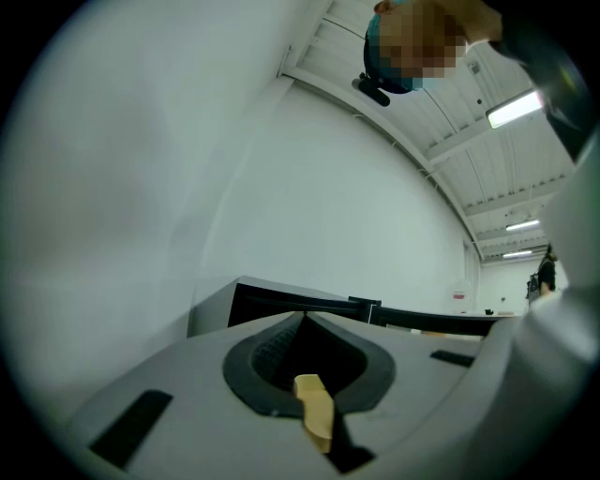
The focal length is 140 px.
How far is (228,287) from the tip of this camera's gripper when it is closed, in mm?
592

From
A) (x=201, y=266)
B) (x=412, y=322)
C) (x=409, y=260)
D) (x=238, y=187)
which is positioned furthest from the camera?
(x=409, y=260)

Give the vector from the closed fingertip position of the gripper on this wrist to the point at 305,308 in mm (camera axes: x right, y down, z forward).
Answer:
(2, 113, 212)

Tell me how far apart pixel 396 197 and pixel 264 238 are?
4.127ft

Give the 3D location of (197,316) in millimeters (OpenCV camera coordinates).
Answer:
(-452, 332, 490)

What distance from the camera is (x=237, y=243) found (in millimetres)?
612

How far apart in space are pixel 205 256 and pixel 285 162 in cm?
66.2

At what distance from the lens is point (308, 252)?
0.748m

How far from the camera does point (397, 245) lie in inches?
41.74

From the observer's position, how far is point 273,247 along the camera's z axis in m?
0.679

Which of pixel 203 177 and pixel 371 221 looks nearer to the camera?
pixel 203 177

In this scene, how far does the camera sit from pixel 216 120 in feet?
1.612

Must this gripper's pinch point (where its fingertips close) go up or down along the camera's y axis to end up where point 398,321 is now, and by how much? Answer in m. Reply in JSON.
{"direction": "down", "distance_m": 0.157}

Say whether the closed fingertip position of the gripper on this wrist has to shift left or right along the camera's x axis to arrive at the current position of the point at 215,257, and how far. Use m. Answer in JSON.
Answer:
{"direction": "left", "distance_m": 0.386}

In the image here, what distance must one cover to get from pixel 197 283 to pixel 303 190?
2.345 ft

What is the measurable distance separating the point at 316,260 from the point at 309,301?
0.433 meters

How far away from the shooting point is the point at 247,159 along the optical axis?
0.687 m

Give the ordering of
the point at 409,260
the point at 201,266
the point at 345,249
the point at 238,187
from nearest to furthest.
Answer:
1. the point at 201,266
2. the point at 238,187
3. the point at 345,249
4. the point at 409,260

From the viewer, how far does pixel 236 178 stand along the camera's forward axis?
648mm

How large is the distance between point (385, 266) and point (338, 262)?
1.476 ft

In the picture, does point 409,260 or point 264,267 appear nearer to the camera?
point 264,267

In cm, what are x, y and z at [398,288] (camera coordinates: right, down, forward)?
(81.0, 40.0, 100.6)

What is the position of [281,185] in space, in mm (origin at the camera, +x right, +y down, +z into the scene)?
(-107, -304, 745)

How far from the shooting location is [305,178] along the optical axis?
81.0 cm

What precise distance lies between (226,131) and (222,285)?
809 mm

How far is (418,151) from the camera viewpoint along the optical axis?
134.2 cm

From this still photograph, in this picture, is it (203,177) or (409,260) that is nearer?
(203,177)
